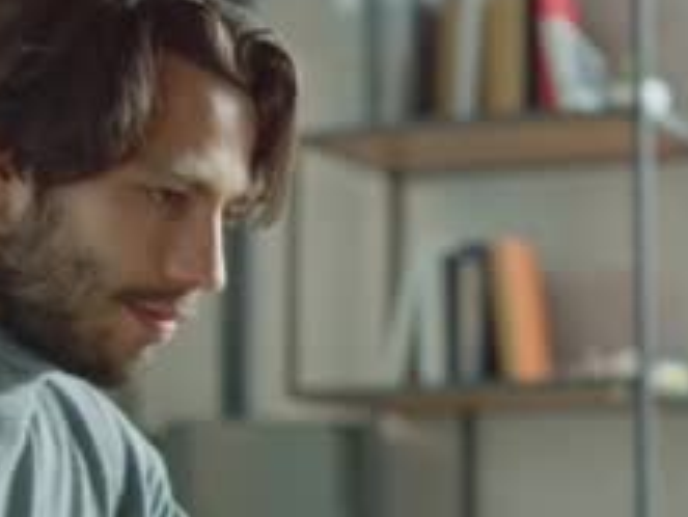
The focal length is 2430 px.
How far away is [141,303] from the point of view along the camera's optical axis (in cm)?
163

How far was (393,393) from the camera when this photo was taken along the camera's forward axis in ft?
11.4

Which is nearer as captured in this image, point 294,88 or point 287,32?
point 294,88

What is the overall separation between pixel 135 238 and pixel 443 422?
214 cm

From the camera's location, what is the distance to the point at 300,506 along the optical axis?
3495 millimetres

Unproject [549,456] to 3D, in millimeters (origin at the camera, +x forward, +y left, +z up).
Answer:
(3642, -309, -297)

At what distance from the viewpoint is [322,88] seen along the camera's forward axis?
3.81 metres

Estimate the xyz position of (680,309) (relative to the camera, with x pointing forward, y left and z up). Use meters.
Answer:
(3.57, -0.49, -0.08)

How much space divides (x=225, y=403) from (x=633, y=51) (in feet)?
2.71

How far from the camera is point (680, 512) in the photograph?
353 centimetres

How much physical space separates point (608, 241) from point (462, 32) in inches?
15.4

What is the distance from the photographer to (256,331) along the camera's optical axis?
3817 mm

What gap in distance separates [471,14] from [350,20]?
189 mm

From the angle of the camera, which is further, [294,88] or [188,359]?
[188,359]

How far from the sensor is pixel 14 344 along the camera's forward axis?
1.59m

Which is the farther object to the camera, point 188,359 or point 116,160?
point 188,359

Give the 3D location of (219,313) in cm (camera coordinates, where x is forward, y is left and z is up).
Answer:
(378, 19, -8)

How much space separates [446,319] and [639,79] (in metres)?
0.46

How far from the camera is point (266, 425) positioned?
3493 millimetres

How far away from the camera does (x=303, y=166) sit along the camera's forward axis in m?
3.81

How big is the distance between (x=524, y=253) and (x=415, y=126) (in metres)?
0.25
